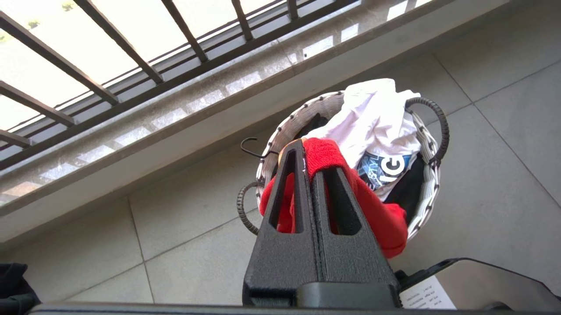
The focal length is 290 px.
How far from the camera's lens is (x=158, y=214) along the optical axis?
98.4cm

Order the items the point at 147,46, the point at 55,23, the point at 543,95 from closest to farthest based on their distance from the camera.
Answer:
the point at 55,23, the point at 147,46, the point at 543,95

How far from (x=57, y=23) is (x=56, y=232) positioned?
794 mm

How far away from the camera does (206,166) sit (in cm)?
101.3

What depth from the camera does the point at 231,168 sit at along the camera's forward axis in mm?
997

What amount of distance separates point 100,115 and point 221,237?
0.501 meters

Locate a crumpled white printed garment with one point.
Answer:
[372,120]

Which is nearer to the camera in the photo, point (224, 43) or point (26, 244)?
point (224, 43)

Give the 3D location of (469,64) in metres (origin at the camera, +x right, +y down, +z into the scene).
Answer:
(0.652, -0.332, 0.975)

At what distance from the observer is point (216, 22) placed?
0.733 m

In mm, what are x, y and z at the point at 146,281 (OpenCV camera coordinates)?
(-440, 395, 921)

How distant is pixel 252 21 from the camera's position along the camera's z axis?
0.746 m

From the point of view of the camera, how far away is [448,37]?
979mm

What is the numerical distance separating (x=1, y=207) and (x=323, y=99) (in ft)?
2.985

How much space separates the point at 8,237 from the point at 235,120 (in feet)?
2.814

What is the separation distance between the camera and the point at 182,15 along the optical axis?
0.608 m

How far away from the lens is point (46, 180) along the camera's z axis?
30.23 inches

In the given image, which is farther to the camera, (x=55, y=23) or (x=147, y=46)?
(x=147, y=46)
